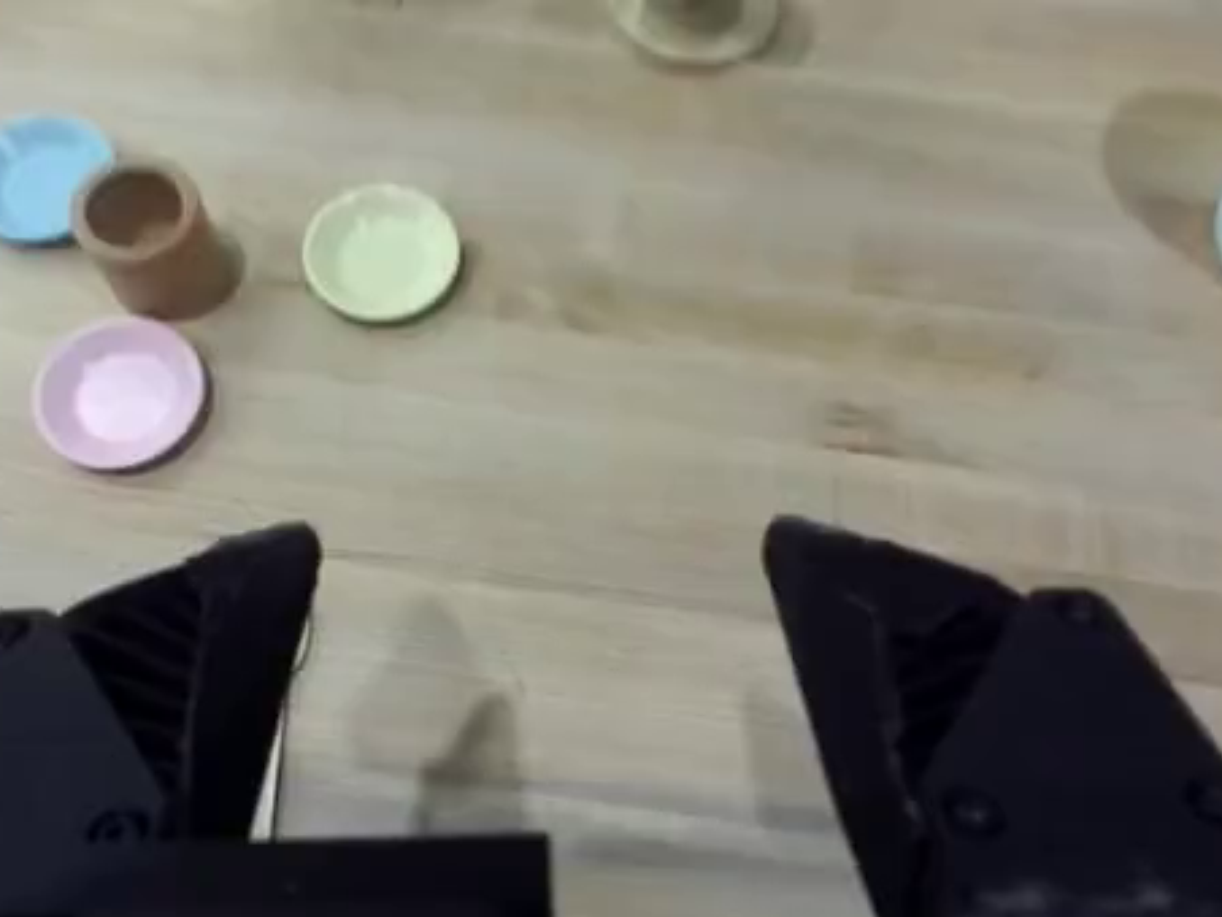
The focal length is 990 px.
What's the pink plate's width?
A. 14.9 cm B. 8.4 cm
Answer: B
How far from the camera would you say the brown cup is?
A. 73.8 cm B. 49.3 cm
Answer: B
